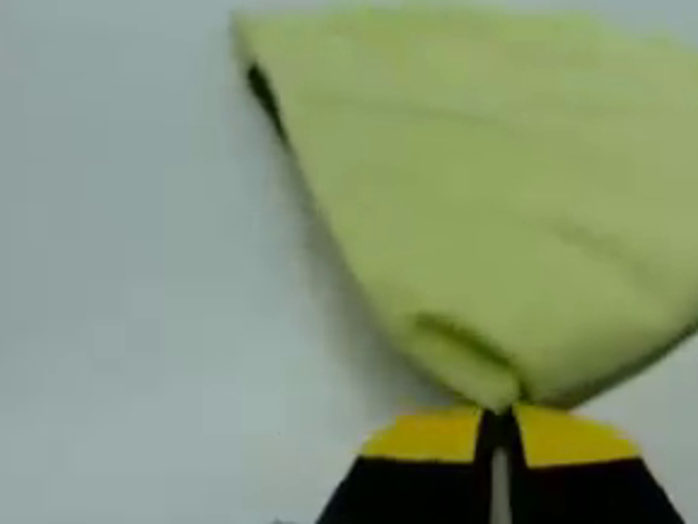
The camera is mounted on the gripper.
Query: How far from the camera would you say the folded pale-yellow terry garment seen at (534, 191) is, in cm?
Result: Around 17.1 centimeters.
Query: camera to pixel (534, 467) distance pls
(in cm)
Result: Around 8.4 centimeters.
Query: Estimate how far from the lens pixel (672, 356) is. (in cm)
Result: Around 14.5 centimeters.
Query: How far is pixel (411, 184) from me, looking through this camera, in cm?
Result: Around 16.3 centimeters.
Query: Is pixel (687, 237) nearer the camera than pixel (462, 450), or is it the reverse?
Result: Pixel (462, 450).
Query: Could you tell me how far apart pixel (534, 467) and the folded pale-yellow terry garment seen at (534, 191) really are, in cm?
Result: Around 11.3 centimeters.
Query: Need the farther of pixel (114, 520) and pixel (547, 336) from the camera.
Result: Pixel (547, 336).
